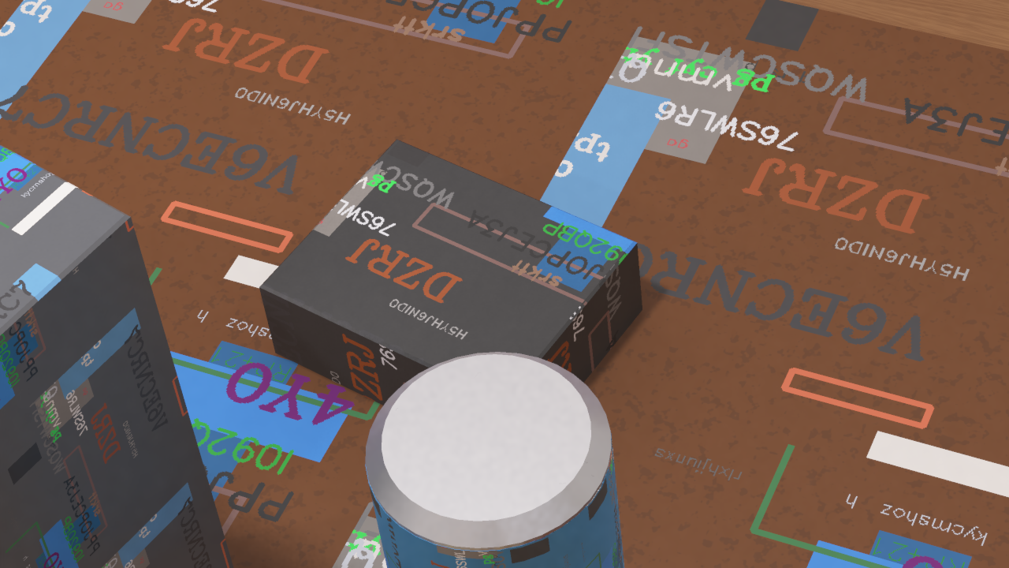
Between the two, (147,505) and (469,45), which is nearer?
(147,505)

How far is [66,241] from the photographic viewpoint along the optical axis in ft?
1.789

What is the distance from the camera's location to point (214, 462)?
72.7 cm

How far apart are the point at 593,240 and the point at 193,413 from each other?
0.124m

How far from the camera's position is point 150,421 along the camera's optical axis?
588mm

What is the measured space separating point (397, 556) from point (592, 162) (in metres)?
0.256

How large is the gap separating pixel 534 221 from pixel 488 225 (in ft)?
0.043

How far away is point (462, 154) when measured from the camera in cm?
79.8

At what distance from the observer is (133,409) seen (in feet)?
1.905

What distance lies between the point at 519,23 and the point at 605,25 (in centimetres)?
2.8

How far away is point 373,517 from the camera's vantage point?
0.709 metres

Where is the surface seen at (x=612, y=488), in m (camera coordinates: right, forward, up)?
(0.023, 0.559, -0.044)

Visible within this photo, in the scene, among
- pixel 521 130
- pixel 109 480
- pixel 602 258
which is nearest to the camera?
pixel 109 480

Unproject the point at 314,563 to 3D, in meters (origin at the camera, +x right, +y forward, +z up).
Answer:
(-0.051, 0.701, -0.075)

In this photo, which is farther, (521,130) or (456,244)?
(521,130)

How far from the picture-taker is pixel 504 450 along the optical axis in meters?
0.550

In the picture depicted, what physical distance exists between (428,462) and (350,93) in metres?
0.289

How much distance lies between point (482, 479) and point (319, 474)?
181mm

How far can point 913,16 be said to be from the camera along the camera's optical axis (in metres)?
2.069

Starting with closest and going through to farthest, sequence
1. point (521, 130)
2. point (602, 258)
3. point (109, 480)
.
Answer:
1. point (109, 480)
2. point (602, 258)
3. point (521, 130)

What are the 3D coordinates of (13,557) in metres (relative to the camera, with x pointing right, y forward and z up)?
(-0.107, 0.567, -0.060)

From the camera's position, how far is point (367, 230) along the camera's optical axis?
0.738 metres

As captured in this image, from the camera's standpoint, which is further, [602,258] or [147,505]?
[602,258]
